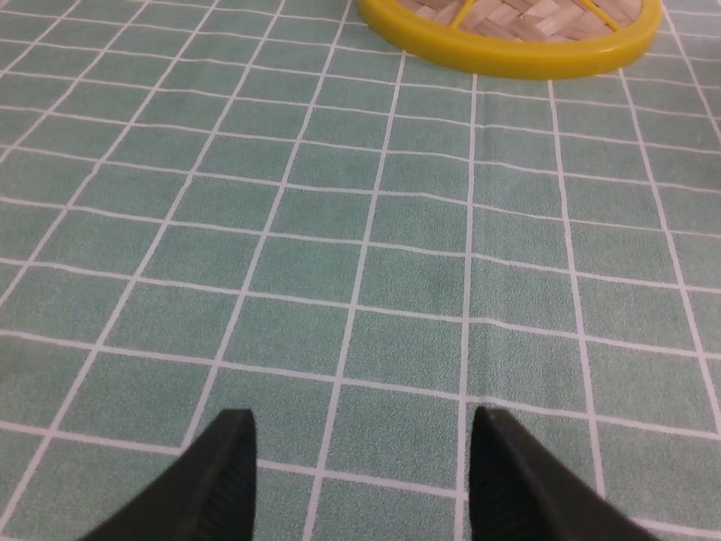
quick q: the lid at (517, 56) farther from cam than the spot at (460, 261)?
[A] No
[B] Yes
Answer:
[B]
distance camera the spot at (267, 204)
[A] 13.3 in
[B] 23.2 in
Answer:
[A]
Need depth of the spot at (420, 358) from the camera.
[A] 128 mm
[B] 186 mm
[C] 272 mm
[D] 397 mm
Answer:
[C]
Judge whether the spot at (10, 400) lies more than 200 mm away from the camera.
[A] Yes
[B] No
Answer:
[A]
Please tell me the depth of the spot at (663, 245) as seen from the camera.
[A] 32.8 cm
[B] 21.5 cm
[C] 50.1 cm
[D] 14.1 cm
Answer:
[A]
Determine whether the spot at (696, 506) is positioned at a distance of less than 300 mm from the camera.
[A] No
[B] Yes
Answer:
[B]
